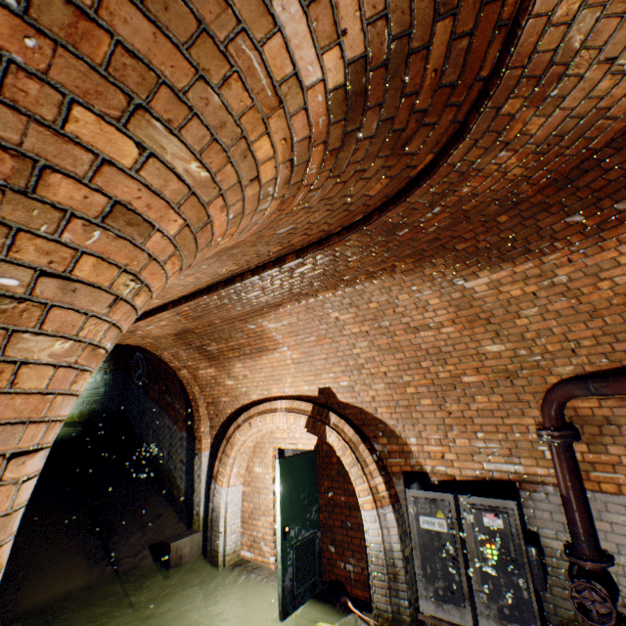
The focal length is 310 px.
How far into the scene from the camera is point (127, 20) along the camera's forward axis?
79cm

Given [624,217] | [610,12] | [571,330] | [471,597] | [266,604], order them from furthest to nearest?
[266,604], [471,597], [571,330], [624,217], [610,12]

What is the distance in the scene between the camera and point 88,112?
836mm

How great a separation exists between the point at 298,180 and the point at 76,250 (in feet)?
3.51

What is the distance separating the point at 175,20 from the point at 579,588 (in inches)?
198

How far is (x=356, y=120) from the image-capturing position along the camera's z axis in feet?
4.84

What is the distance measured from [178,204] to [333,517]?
5769 mm

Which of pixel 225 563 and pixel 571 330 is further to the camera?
pixel 225 563

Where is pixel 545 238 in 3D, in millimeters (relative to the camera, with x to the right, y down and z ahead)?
(2027, -653, 2730)

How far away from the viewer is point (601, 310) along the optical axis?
2.95m

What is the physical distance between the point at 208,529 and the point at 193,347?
3.75 metres

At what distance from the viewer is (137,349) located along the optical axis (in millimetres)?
10047

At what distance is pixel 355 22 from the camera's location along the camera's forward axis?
110 cm

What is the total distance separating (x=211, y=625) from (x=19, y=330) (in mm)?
6296

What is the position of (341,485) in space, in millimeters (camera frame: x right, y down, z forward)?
(493, 2952, 5352)

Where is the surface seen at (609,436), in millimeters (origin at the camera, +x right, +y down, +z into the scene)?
(3008, 1254, 3172)

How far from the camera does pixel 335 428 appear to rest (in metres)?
5.12

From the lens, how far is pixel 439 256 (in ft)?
10.7

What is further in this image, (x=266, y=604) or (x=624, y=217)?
(x=266, y=604)

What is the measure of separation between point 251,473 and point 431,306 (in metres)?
5.21

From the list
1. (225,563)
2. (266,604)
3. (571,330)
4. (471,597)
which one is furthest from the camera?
(225,563)

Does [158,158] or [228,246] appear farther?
[228,246]

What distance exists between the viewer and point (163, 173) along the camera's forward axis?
3.43 feet
